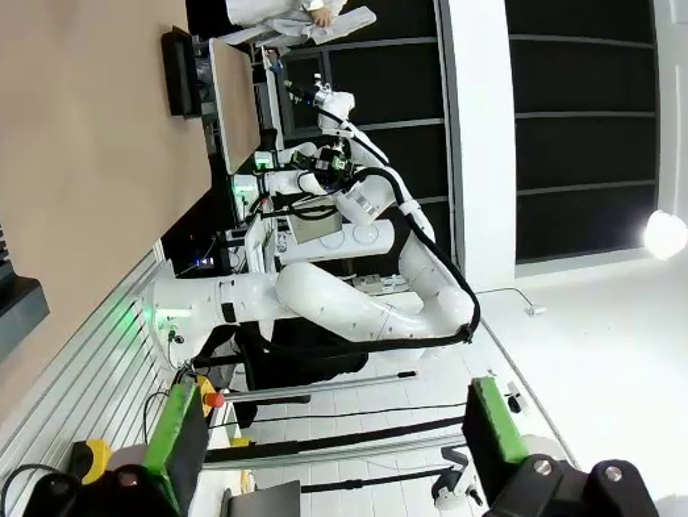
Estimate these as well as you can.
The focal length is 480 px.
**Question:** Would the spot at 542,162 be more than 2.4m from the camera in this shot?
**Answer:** Yes.

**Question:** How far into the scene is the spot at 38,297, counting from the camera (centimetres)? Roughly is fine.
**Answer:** 31cm.

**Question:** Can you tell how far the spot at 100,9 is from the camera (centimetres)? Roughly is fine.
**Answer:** 53cm.

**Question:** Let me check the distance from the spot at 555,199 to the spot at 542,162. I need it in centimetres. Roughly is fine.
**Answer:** 50cm.

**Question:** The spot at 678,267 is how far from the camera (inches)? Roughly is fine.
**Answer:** 199in.

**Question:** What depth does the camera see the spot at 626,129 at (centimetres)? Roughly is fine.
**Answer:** 498cm.

